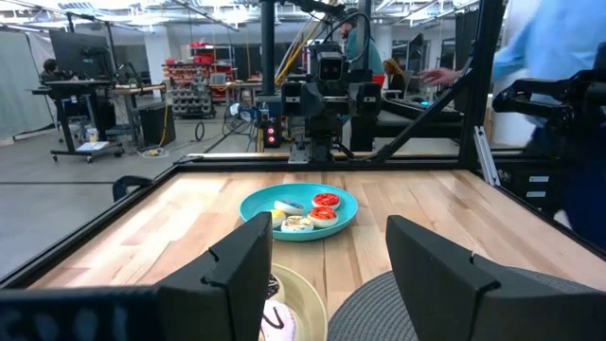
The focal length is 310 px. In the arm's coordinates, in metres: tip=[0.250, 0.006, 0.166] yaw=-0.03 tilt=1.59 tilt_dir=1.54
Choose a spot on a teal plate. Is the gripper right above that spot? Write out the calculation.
Teal plate: pixel (299, 192)
Spot straight below the gripper: below the picture
Gap right in the picture ≈ -0.027 m
Gap up in the picture ≈ 0.411 m
Picture right, in the arm's axes = (cos(yaw), sin(yaw)) = (cos(-0.03), sin(-0.03)) = (1.000, -0.030)
Picture up, in the arm's axes = (-sin(yaw), cos(yaw)) = (0.030, 1.000)
Move = gap right × picture right + gap up × picture up = -0.027 × (1.000, -0.030) + 0.411 × (0.030, 1.000) = (-0.015, 0.412) m
Target = tip + move = (0.250, 0.006) + (-0.015, 0.412) = (0.235, 0.418) m
Length of the move = √((-0.015)² + 0.412²) = 0.412 m
Lined up (within 0.02 m)? 0.412 ≥ 0.02, so no
